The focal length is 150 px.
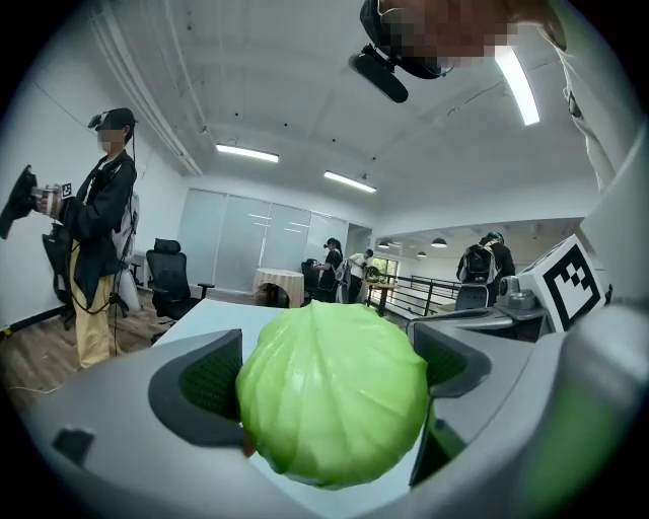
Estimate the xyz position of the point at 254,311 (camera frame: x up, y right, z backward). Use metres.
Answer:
(-0.343, -0.455, -0.898)

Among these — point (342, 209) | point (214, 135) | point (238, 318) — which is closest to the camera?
point (238, 318)

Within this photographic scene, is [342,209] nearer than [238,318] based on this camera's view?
No

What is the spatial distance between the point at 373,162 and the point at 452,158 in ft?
5.629

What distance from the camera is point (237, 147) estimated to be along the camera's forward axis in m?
2.075

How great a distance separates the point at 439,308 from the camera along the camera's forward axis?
1677 mm

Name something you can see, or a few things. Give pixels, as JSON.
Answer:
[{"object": "office chair", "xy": [169, 276]}, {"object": "round green cabbage", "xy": [332, 393]}]

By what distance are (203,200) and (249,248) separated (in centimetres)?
159.9

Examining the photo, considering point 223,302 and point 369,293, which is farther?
point 369,293

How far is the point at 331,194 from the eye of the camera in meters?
3.943

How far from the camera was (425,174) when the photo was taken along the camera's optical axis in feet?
9.687

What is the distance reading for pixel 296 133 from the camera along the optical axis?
8.392ft

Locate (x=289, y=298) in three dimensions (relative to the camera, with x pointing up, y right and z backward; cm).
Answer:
(-75.5, -66.7, -276.1)

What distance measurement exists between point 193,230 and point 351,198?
4.079 m

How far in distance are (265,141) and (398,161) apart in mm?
2953

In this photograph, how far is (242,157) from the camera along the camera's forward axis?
3.049m

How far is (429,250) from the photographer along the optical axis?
390.4 cm

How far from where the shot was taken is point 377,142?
251.7 centimetres
